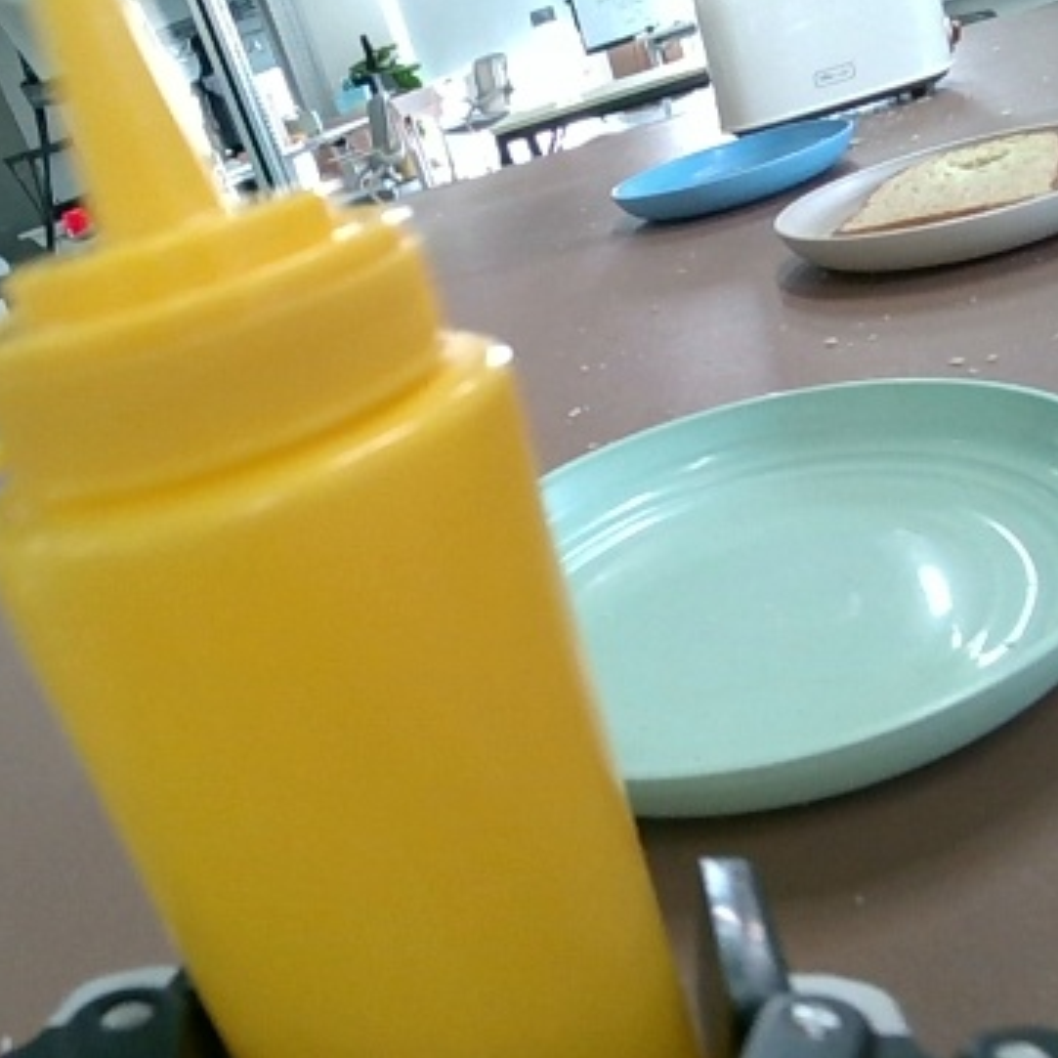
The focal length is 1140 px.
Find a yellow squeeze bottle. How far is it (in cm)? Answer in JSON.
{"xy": [268, 555], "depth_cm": 7.4}
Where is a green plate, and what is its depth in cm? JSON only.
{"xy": [833, 578], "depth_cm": 31.1}
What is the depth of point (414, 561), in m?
0.079
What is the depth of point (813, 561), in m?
0.325
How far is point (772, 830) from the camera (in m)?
0.234
